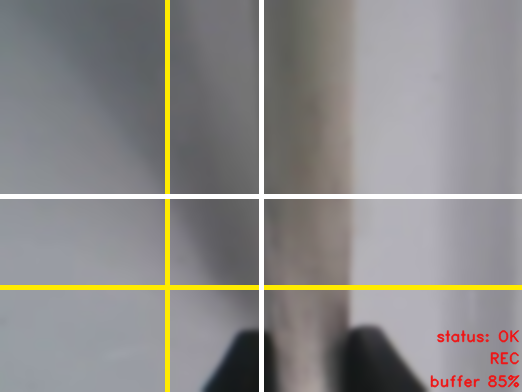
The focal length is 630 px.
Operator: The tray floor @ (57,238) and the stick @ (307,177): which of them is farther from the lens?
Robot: the tray floor
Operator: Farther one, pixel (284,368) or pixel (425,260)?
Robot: pixel (425,260)
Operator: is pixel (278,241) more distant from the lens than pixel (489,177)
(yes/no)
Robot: no
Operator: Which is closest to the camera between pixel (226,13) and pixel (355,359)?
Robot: pixel (355,359)
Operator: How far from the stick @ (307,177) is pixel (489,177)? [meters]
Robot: 0.059 meters
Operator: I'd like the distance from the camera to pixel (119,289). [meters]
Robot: 0.130 meters
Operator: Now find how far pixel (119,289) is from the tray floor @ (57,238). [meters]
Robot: 0.016 meters
